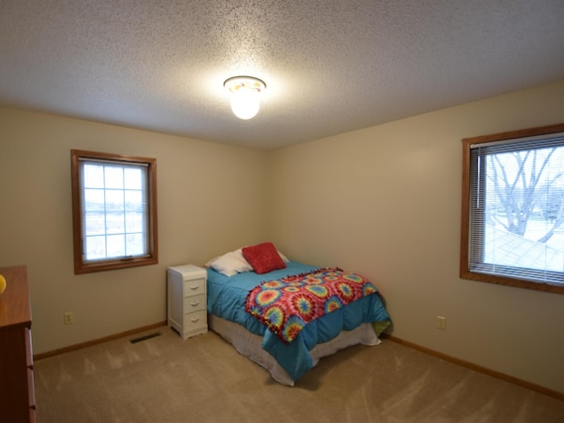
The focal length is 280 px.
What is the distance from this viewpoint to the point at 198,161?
3.70 m

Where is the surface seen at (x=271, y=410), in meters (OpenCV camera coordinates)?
(-0.08, 1.41, 1.98)

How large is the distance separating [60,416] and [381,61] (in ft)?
10.4

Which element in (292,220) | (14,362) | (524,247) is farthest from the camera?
(292,220)

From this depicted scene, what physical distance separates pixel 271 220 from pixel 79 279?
2602mm

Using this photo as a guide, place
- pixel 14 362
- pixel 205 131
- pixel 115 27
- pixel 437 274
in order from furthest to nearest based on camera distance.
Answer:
pixel 205 131 > pixel 437 274 > pixel 115 27 > pixel 14 362

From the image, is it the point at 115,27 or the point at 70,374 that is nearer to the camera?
the point at 115,27

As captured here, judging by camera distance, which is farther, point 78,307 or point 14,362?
point 78,307

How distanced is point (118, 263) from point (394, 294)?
302cm

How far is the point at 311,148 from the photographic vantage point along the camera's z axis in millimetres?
3846

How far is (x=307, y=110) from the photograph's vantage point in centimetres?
263

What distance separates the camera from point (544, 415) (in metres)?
1.94

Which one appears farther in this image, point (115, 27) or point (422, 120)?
point (422, 120)

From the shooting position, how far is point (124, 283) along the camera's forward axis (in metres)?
3.12

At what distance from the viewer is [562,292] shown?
81.2 inches

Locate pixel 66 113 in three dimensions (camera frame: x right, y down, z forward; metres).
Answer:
(-2.05, -0.93, 2.63)

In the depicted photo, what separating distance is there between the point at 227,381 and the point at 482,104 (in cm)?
317

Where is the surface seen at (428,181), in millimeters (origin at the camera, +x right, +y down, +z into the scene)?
(1422, -289, 2734)

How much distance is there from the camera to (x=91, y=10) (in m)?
1.26

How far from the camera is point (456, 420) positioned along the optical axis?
1.91 meters

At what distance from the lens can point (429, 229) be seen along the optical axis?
2.74m

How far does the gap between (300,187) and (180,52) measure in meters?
2.60

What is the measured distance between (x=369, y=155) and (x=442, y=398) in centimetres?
232
